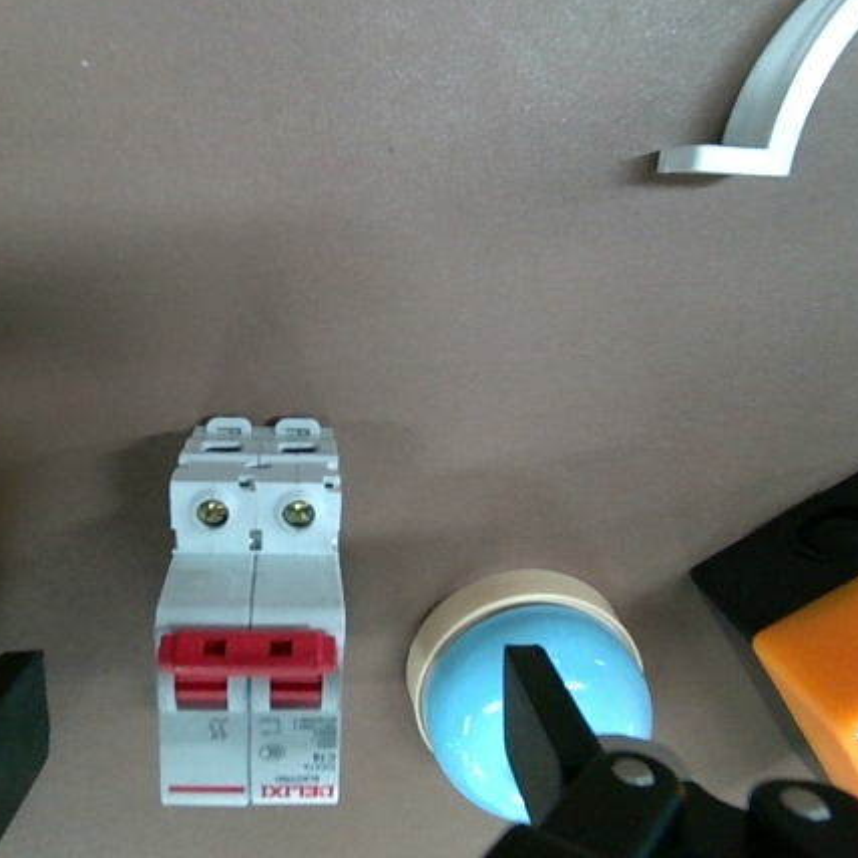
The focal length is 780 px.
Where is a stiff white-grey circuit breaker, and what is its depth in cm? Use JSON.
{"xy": [252, 597], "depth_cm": 14.8}
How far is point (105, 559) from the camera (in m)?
0.209
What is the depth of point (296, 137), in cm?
18.2
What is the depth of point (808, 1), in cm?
17.4
